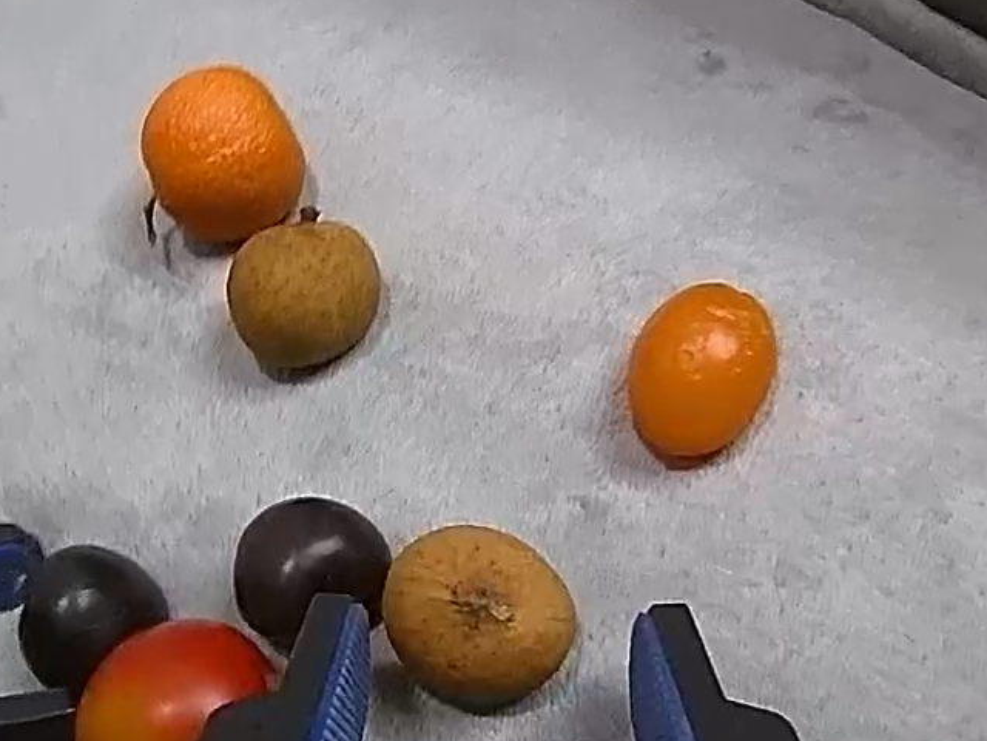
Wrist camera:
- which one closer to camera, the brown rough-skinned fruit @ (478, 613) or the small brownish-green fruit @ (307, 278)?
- the brown rough-skinned fruit
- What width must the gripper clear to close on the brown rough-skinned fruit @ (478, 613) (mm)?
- 25 millimeters
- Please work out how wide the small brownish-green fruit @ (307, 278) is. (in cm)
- 2.9 centimeters
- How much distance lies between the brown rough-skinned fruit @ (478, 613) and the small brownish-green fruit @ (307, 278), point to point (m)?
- 0.070 meters
